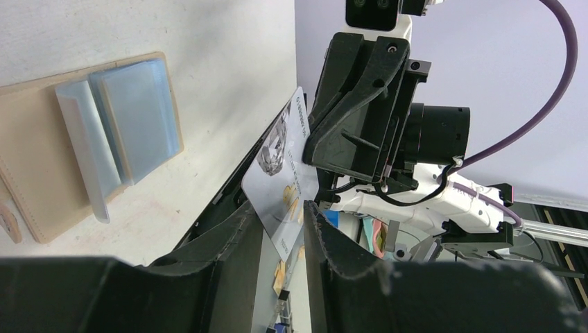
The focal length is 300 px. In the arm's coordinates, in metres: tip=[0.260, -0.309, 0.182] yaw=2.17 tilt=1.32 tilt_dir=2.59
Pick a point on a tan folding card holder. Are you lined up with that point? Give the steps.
Tan folding card holder: pixel (39, 169)
Going straight down, the gripper lands at: (32, 160)
Error right in the image ≈ 0.002 m
Error up in the image ≈ -0.008 m
Image right, in the arm's axes = (cos(yaw), sin(yaw)) = (cos(2.17), sin(2.17)) = (-0.564, 0.826)
Image up, in the arm's axes = (-sin(yaw), cos(yaw)) = (-0.826, -0.564)
Move = error right × image right + error up × image up = 0.002 × (-0.564, 0.826) + (-0.008) × (-0.826, -0.564) = (0.005, 0.006) m
Goal = tip + move = (0.260, -0.309) + (0.005, 0.006) = (0.265, -0.303) m
Length of the move = √(0.005² + 0.006²) = 0.008 m
Lined up (within 0.02 m)? 0.008 < 0.02, so yes
